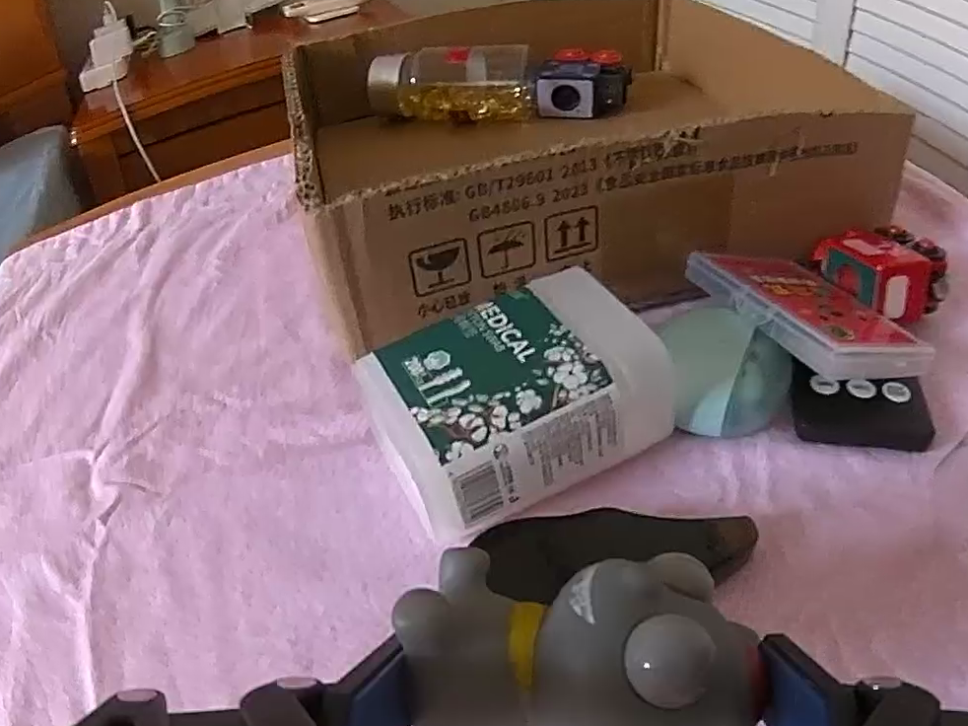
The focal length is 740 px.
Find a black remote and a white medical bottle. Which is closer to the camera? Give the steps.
Black remote: at (863, 412), depth ≈ 24.1 cm
White medical bottle: at (513, 402), depth ≈ 19.6 cm
Comparison: 19.6 < 24.1
Answer: white medical bottle
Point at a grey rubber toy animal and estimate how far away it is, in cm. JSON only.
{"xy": [601, 649], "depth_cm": 12.0}
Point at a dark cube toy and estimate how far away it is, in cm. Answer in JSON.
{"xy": [582, 92], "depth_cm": 37.1}
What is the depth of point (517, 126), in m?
0.382
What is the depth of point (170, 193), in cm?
37.0
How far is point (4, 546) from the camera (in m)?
0.207
